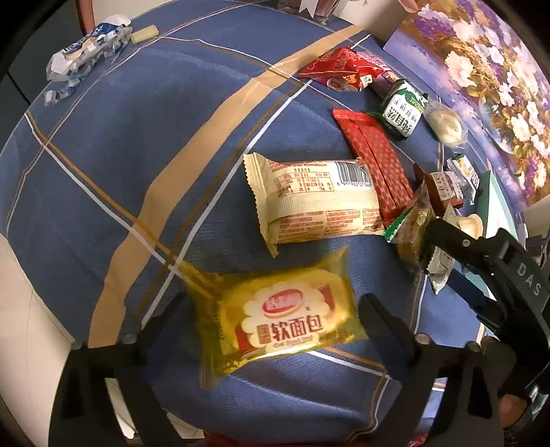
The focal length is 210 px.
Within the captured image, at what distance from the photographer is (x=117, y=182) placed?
125mm

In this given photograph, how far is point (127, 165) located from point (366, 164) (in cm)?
18.7

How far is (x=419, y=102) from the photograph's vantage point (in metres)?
0.16

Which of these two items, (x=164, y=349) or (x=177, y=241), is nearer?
(x=164, y=349)

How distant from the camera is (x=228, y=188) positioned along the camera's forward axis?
0.14 m

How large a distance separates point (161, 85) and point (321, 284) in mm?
225

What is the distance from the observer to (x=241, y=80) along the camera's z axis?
16.4 centimetres

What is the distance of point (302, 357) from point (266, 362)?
1.00 inches

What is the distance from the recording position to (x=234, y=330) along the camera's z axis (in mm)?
90

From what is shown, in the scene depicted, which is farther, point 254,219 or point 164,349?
point 254,219

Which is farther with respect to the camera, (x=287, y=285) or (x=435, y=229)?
(x=435, y=229)

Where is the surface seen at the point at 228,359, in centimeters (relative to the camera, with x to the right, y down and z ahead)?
(-2.2, 6.1, 8.9)

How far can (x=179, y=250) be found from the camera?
0.13m

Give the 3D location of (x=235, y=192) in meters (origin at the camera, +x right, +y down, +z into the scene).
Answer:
(-0.027, -0.030, 0.142)

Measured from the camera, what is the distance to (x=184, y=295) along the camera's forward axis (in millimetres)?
98

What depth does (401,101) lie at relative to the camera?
16.0 cm

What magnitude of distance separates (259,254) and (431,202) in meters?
0.18

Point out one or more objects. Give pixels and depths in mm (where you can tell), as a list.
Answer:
- blue checked cloth [120, 137]: 130 mm
- crumpled wrapper [90, 45]
- barcode [353, 173]: 130 mm
- yellow soft-bread pack [282, 316]: 90 mm
